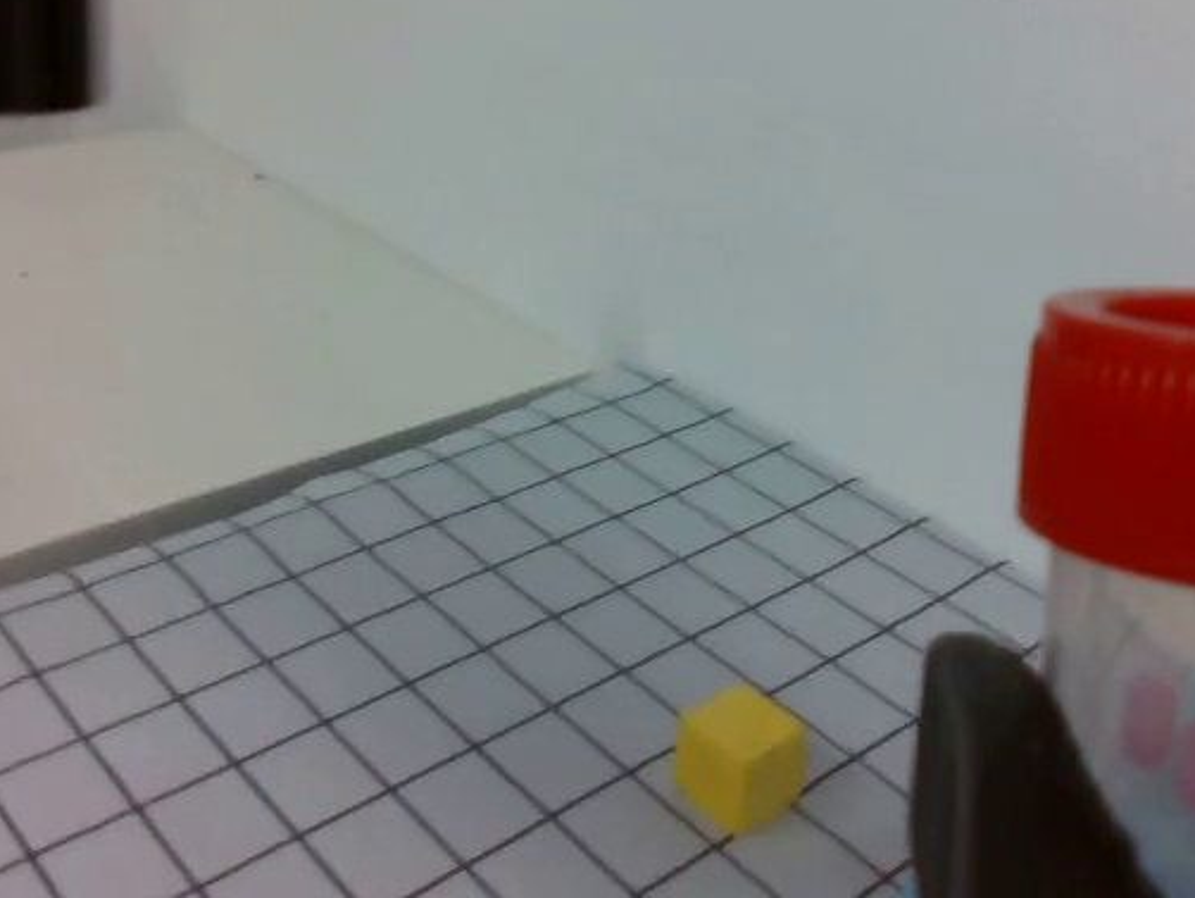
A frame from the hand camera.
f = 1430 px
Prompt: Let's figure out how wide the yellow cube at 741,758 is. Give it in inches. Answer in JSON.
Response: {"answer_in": 2.1}

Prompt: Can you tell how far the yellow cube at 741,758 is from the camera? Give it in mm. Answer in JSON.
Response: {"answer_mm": 515}

